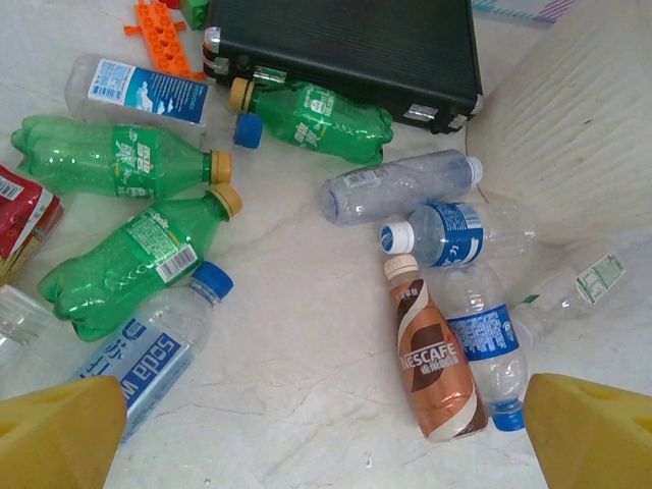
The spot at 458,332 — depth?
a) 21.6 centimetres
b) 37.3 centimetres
b
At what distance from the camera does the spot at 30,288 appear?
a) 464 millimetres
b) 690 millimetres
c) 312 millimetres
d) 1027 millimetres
c
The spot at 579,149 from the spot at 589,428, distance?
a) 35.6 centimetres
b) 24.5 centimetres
a
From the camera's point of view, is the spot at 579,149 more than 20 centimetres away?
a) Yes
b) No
a
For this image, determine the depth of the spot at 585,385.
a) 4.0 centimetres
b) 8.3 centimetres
b
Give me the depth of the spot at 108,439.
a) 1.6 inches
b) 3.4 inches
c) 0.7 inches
b
